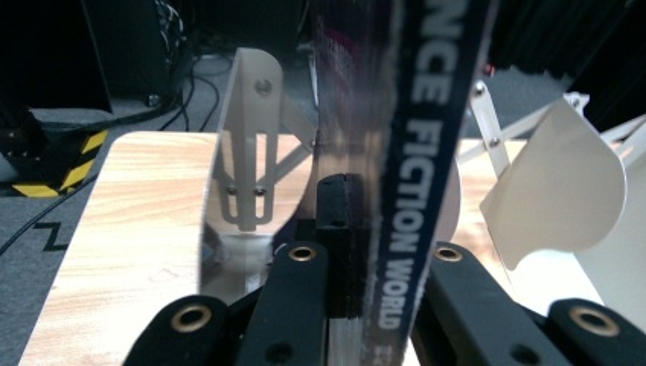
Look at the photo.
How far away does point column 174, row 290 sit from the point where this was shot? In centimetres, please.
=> 25.4 cm.
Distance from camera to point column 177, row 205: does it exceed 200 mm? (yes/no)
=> Yes.
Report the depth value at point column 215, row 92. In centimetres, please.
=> 155.7 cm.
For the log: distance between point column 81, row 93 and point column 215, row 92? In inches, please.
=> 22.6 in.
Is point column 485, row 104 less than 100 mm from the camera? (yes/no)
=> No.
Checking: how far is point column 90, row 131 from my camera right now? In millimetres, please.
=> 1197 mm.
